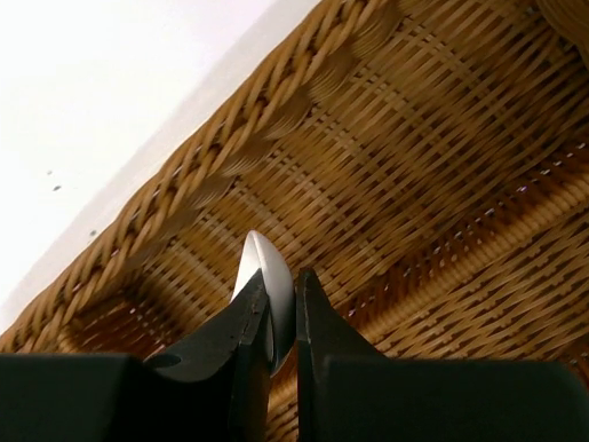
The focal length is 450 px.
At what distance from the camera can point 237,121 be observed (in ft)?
0.57

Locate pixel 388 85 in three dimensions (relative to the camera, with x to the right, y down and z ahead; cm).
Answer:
(4.3, -6.2, 20.5)

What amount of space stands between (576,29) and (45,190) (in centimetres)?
28.3

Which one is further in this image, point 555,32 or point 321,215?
point 321,215

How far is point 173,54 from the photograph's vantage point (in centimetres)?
23.4

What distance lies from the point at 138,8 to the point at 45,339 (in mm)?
173

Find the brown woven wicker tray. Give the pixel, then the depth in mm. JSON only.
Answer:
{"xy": [215, 168], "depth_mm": 180}

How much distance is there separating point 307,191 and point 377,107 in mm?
53

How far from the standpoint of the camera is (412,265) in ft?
0.66

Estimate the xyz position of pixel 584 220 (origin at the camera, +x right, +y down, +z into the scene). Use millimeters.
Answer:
(129, 0, 195)

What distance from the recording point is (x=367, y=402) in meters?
0.03

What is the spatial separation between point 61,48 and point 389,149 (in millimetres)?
188

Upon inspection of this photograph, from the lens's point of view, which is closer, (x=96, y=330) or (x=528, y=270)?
(x=528, y=270)

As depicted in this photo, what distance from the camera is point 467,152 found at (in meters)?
0.20

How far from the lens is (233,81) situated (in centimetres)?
23.0

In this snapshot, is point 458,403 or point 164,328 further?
point 164,328

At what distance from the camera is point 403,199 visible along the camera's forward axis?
0.696 feet

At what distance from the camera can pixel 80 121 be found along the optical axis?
255 millimetres
